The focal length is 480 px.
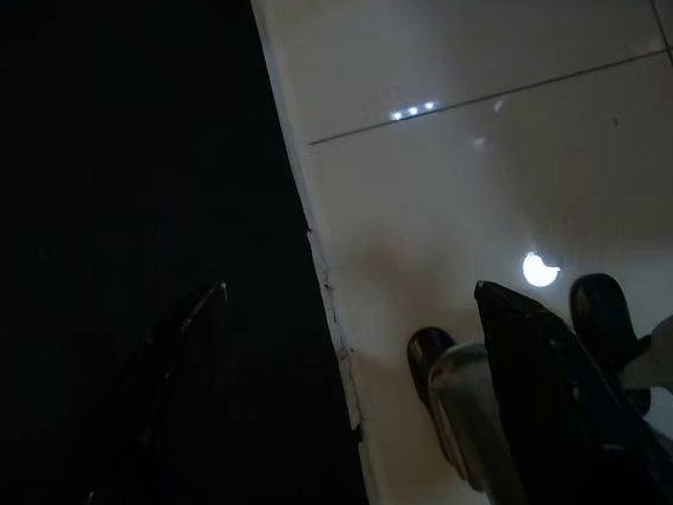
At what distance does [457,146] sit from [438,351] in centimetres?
27.6

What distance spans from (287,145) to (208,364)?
0.58 m

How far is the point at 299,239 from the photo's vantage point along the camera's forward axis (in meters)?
0.64

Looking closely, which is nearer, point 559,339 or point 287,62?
point 559,339

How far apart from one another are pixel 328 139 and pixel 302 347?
28.5 cm

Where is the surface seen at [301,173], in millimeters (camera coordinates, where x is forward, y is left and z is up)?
(650, 47, 109)

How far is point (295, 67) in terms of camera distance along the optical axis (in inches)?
26.14

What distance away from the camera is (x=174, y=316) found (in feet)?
0.30

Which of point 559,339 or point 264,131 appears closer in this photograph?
point 559,339

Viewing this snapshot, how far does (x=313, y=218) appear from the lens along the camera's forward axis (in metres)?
0.65

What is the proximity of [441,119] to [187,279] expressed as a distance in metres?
0.41

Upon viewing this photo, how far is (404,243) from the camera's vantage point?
63.7 centimetres

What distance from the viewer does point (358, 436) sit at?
24.09 inches

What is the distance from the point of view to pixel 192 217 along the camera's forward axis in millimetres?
648

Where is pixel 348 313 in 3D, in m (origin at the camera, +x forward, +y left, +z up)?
(0.630, -0.017, -0.080)

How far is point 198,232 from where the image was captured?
2.119 feet

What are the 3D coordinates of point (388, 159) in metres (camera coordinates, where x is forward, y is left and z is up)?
(0.649, -0.072, 0.128)

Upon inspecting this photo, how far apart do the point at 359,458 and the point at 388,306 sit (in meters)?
0.20

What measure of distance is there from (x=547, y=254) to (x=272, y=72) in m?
0.45

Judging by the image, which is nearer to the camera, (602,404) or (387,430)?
(602,404)

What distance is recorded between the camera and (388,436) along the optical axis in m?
0.61
